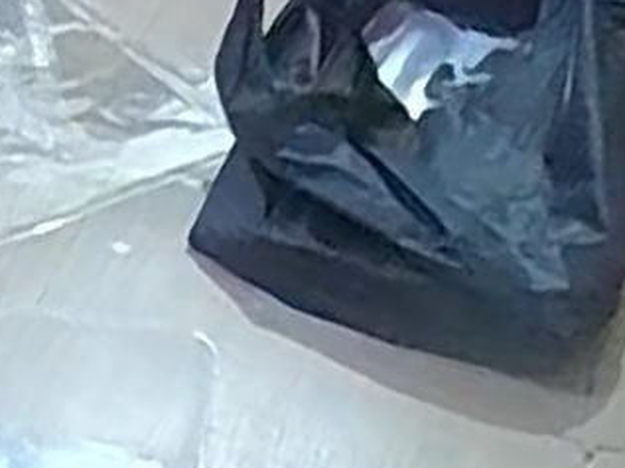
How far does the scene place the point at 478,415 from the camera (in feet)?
2.54

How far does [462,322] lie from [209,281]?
0.15 metres

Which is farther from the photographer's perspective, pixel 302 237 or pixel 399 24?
pixel 399 24

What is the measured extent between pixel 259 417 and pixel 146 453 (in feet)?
0.25

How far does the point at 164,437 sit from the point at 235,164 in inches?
7.82

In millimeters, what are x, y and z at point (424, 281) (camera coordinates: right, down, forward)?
(61, 26, 794)

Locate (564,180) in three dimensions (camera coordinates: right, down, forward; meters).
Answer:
(0.146, -0.031, 0.852)

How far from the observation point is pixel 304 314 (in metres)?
0.82

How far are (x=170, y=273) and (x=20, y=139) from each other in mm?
165

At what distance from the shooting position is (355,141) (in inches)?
32.94

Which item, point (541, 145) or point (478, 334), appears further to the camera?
point (541, 145)

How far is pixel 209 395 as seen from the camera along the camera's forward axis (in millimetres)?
758

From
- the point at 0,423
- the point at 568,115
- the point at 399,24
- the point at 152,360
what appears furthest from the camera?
the point at 399,24

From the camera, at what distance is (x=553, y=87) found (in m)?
0.94

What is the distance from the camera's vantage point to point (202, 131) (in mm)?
969

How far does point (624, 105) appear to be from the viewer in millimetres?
1040

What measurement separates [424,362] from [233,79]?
218mm

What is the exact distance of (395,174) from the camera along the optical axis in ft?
2.67

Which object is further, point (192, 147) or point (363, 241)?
point (192, 147)

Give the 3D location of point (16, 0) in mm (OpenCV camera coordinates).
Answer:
(-231, -182, 1100)

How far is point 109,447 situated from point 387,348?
0.18 metres

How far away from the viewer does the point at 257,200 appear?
0.85 metres

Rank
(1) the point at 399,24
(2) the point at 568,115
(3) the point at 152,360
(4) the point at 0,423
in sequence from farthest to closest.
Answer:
(1) the point at 399,24, (2) the point at 568,115, (3) the point at 152,360, (4) the point at 0,423
